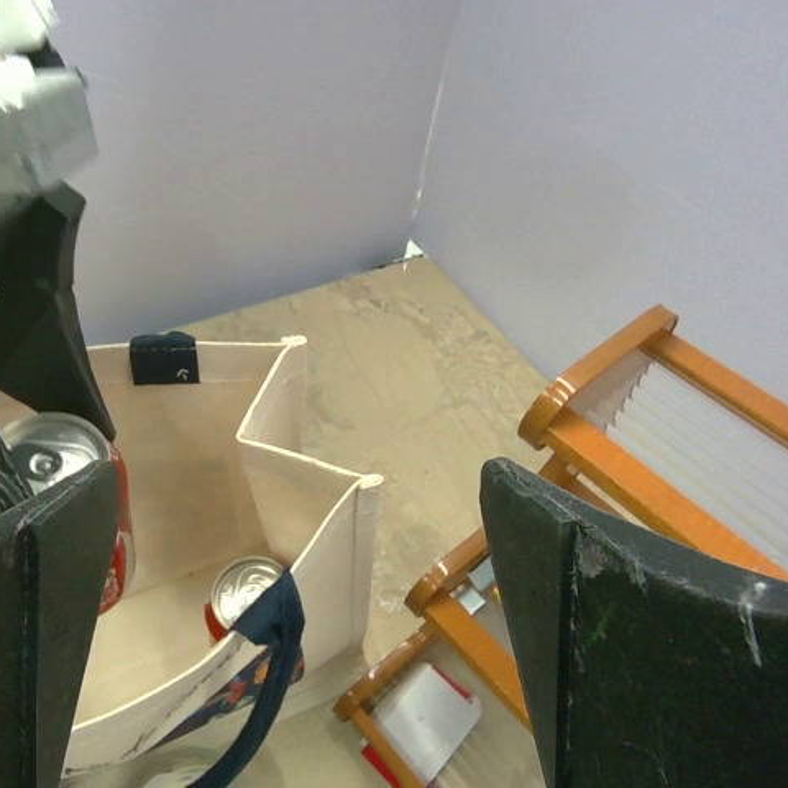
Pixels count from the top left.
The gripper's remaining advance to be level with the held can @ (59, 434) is 8.6 cm.
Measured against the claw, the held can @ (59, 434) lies left.
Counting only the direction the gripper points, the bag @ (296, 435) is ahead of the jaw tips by 16.0 cm.
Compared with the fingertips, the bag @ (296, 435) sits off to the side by 0.4 cm to the left.
